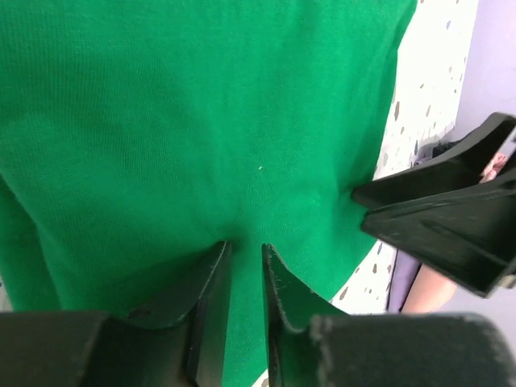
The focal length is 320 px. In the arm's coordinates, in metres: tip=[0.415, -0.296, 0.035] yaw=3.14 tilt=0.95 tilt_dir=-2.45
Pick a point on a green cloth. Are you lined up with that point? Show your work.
Green cloth: at (171, 128)
Going straight down, the gripper lands at: (242, 246)
Gap right in the picture ≈ -0.038 m
Gap up in the picture ≈ 0.058 m
Picture right, in the arm's axes = (cos(yaw), sin(yaw)) = (cos(3.14), sin(3.14)) = (-1.000, 0.002)
Picture up, in the arm's axes = (-sin(yaw), cos(yaw)) = (-0.002, -1.000)
Move = gap right × picture right + gap up × picture up = -0.038 × (-1.000, 0.002) + 0.058 × (-0.002, -1.000) = (0.038, -0.058) m
Goal = tip + move = (0.415, -0.296) + (0.038, -0.058) = (0.453, -0.354) m
Length of the move = √(0.038² + (-0.058)²) = 0.069 m
Lined up (within 0.02 m)? 0.069 ≥ 0.02, so no
